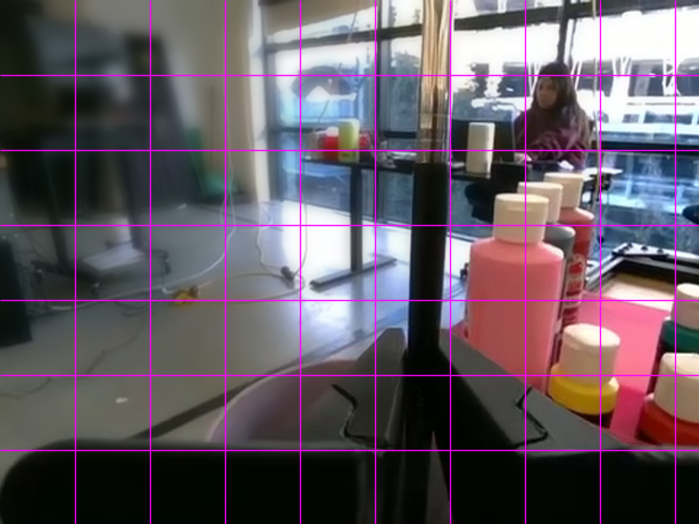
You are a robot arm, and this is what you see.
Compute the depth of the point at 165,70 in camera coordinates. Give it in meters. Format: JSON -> {"value_m": 4.76}
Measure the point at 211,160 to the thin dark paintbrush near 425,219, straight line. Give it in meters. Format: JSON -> {"value_m": 5.51}
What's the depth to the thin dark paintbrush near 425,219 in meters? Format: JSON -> {"value_m": 0.09}
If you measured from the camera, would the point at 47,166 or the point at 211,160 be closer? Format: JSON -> {"value": "point at 47,166"}
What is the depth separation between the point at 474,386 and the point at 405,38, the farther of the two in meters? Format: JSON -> {"value_m": 3.77}
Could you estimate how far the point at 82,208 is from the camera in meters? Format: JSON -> {"value_m": 3.78}
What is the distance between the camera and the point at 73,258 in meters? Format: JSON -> {"value_m": 2.91}
